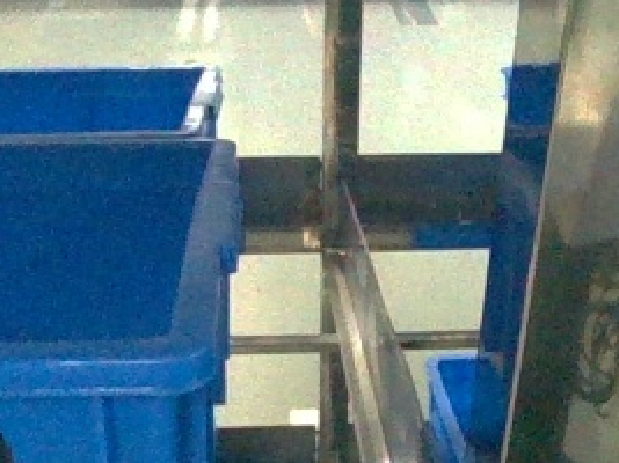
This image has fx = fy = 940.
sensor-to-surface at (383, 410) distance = 651 mm.
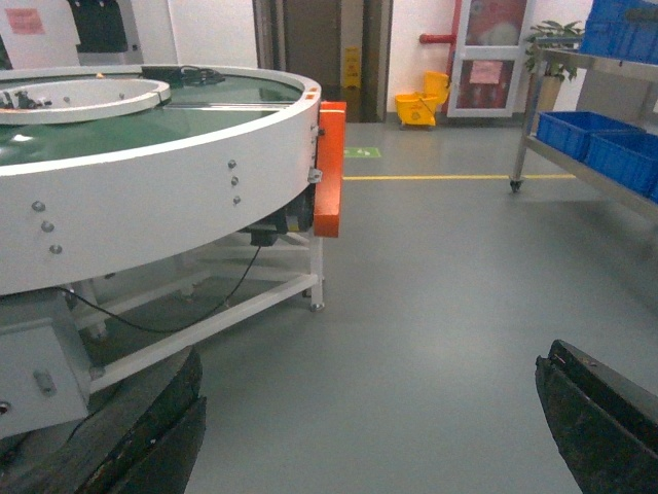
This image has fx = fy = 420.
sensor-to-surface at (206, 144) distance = 902 mm.
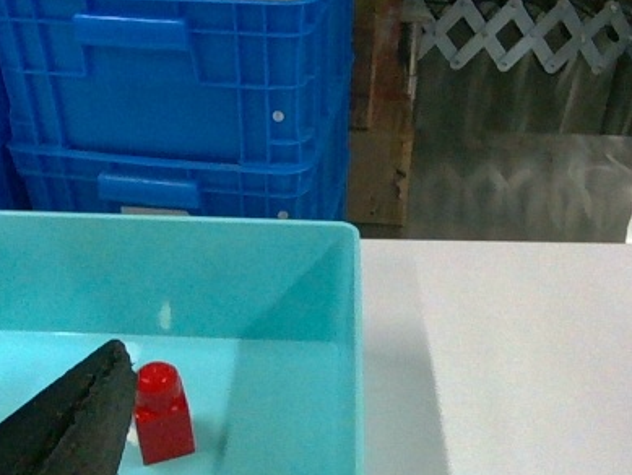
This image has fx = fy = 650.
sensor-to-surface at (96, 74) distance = 613 mm.
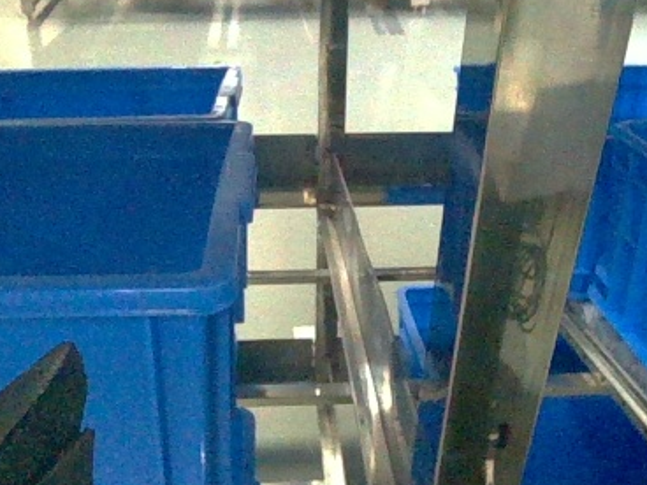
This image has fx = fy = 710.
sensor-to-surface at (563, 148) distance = 203 mm.
